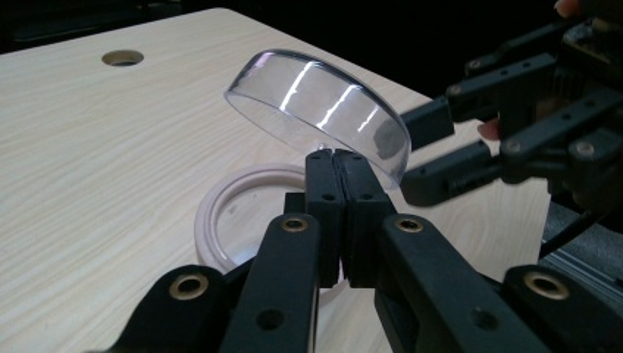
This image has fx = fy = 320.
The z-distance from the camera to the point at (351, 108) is 0.11 m.
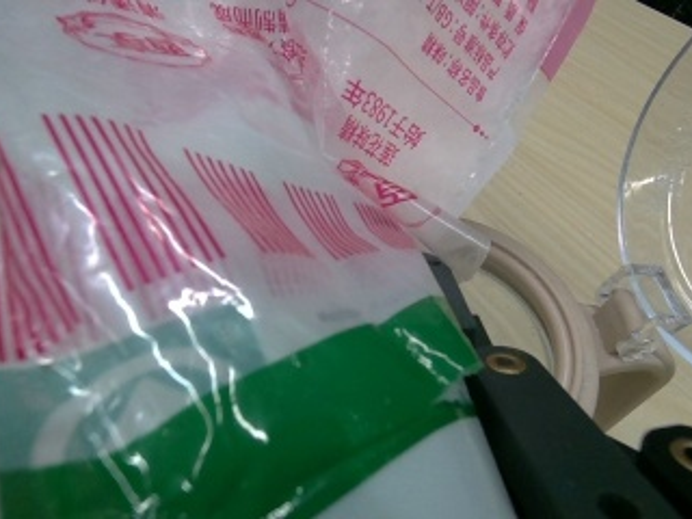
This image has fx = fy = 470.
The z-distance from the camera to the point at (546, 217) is 0.27 m.
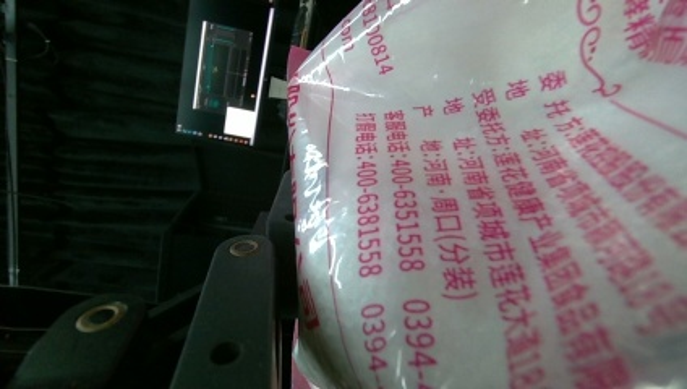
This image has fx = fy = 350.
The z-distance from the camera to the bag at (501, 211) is 0.08 m.
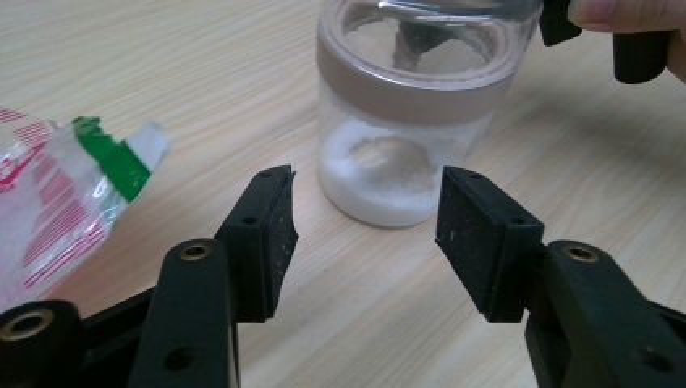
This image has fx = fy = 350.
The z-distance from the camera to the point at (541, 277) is 0.07 m.
